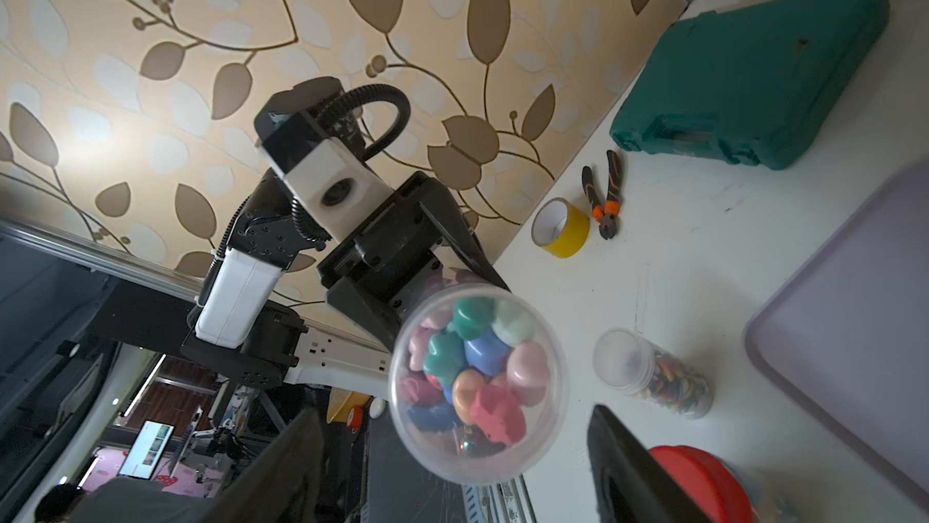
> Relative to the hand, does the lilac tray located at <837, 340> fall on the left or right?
right
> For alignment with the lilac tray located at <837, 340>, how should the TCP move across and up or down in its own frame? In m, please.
0.333 m to the right, 0.122 m down
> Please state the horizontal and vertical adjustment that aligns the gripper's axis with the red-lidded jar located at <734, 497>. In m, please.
0.190 m to the right, 0.162 m down
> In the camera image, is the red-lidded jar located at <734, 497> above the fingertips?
no
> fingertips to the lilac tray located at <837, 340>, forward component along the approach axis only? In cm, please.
approximately 16.6 cm
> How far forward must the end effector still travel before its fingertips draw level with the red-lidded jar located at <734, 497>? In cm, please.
approximately 7.1 cm
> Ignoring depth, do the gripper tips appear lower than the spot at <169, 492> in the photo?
no
